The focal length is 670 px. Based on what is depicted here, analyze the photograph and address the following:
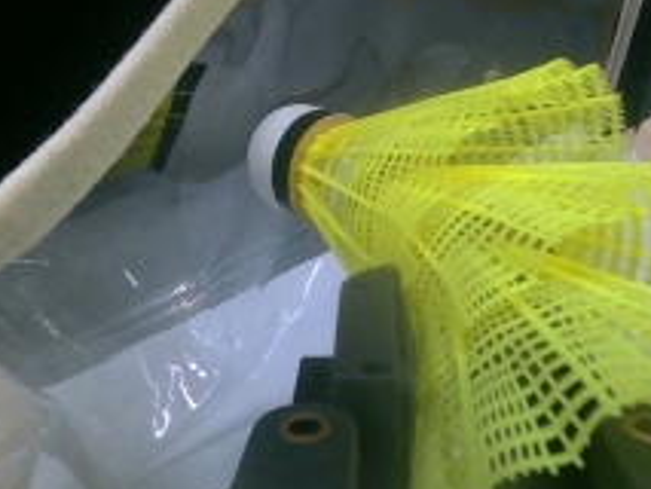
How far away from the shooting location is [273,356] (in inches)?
11.93

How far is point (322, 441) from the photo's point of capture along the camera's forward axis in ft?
0.223

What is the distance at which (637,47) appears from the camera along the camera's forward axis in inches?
9.49

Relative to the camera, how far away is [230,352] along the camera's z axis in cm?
30.7

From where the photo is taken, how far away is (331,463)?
0.065 metres

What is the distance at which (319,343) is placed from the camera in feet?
0.995

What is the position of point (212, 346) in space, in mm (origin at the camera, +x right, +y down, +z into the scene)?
(-52, 48, 310)

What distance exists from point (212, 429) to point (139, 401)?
0.122 feet

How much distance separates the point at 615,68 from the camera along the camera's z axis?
24.7 cm

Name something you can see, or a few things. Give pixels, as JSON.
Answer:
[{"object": "yellow shuttlecock", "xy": [585, 313]}]

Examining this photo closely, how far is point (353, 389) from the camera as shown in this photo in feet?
0.249

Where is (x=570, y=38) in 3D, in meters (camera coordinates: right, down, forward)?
(0.087, -0.073, 0.233)
